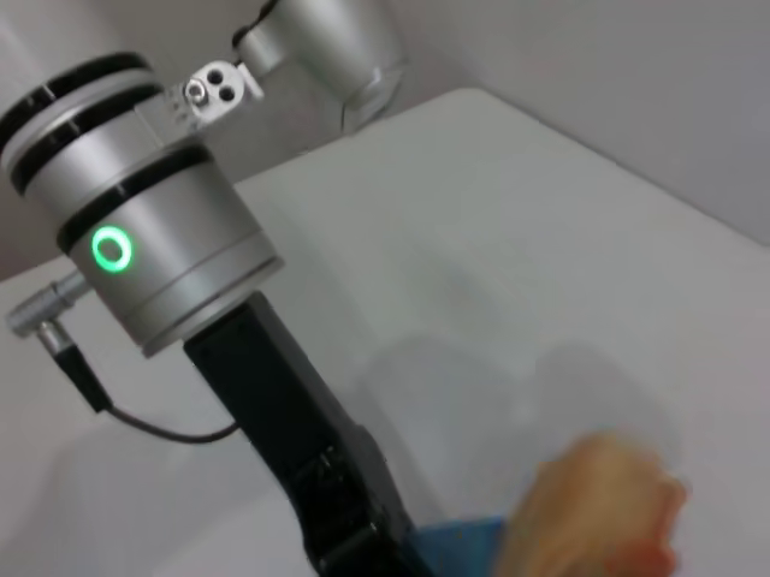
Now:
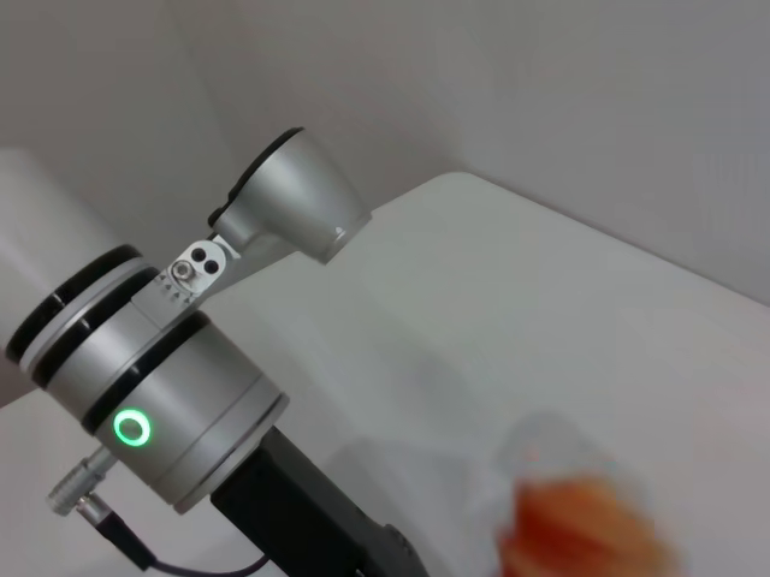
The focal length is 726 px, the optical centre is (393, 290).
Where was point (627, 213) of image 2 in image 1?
[632, 140]
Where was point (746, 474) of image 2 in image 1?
[710, 392]
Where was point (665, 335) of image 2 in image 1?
[653, 261]
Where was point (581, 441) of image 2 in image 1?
[558, 352]
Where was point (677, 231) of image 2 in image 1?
[679, 161]
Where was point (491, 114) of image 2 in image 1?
[509, 30]
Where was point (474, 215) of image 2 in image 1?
[482, 134]
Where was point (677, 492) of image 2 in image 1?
[643, 403]
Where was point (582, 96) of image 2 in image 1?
[601, 16]
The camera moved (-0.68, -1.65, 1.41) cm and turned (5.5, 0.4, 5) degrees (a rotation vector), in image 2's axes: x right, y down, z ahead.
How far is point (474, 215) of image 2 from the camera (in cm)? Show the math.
In image 1: (482, 134)
Lens distortion: small
With the camera's turn undone = (482, 134) rotated by (-5.5, -0.4, -5) degrees = (465, 199)
Parallax in y = 199 − 215 = -16 px
Pixels from centre = 199 − 290 = -91 px
Depth = (focal length × move down − pixels from centre × move ahead) ÷ parallax = (726 × (-1.65) − (-91) × 1.41) ÷ (-16) = (-1197.9 − (-128.31)) ÷ (-16) = -1069.59 ÷ (-16) = 66.8 cm
